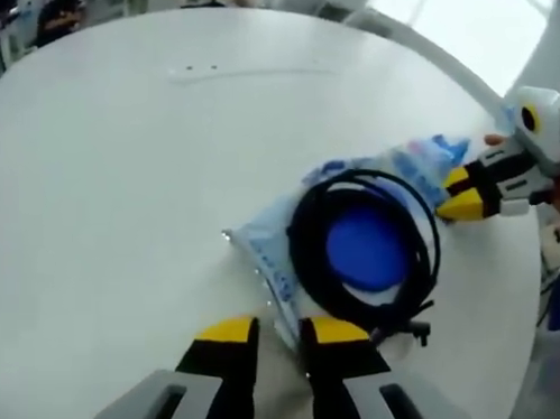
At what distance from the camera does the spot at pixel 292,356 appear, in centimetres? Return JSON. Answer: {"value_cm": 11.3}
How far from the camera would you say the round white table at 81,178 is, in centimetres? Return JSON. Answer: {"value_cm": 13.7}
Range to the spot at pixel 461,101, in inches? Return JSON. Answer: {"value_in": 29.1}
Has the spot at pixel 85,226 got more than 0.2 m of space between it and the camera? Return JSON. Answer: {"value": false}
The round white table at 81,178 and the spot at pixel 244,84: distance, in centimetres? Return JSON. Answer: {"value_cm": 20.8}
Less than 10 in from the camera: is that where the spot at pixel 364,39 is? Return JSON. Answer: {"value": false}
